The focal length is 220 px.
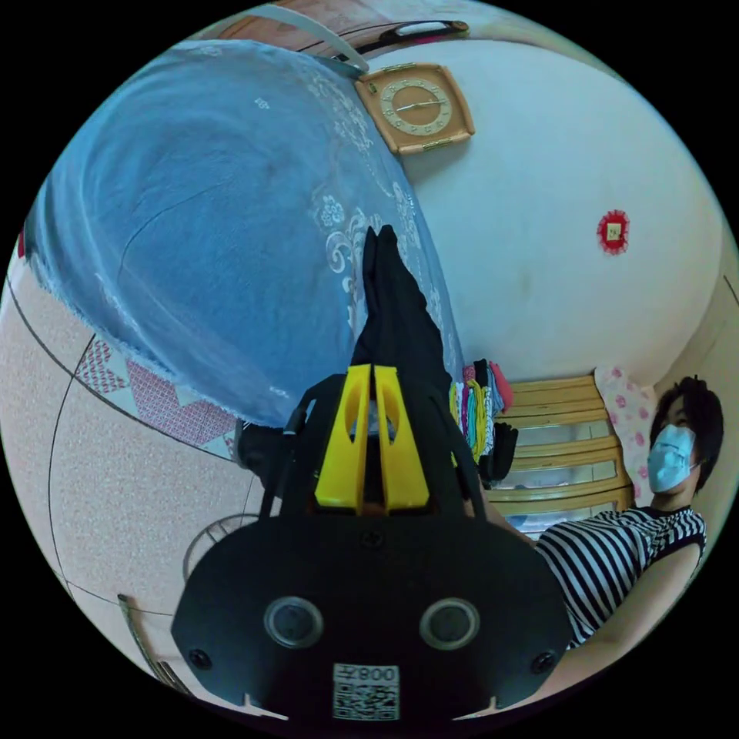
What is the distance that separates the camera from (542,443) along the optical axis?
2.098m

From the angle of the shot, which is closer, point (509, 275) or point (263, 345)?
point (263, 345)

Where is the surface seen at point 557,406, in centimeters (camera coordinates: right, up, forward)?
(233.7, -40.1, 213.6)

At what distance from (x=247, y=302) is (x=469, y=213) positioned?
1549 mm

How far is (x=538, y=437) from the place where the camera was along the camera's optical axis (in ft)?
7.104

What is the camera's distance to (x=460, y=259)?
1.423 meters

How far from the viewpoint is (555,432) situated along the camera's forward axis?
207.5 centimetres

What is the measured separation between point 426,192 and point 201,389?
60.29 inches

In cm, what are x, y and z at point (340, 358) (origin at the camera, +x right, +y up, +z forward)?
(-4.8, 2.3, 31.0)

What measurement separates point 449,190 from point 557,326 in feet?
5.524

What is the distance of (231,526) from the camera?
0.717 metres

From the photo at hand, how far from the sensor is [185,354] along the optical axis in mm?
241

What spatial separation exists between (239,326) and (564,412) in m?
3.183

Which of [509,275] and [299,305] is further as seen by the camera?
[509,275]

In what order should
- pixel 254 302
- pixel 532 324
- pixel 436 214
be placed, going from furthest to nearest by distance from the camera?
pixel 532 324, pixel 436 214, pixel 254 302

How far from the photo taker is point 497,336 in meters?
2.022

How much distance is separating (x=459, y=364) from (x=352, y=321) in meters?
1.850

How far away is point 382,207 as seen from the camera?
0.564 meters

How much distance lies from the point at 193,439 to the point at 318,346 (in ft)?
2.644

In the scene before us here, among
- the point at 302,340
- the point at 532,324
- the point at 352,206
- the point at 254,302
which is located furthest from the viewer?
the point at 532,324

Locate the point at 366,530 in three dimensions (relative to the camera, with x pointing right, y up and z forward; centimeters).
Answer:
(-0.2, -4.2, 5.0)

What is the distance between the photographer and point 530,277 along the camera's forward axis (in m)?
1.371

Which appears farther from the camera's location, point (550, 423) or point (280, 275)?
point (550, 423)
